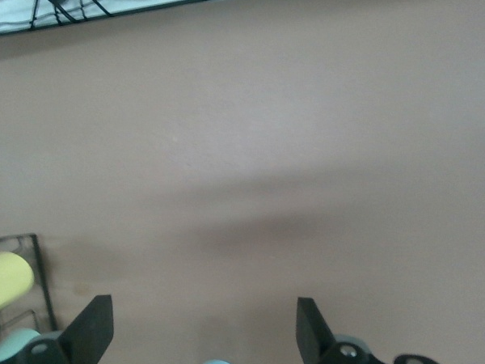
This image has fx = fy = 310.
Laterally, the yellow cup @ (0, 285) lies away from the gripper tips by 31.0 cm to the left.
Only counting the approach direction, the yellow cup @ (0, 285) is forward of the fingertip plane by 26.8 cm.
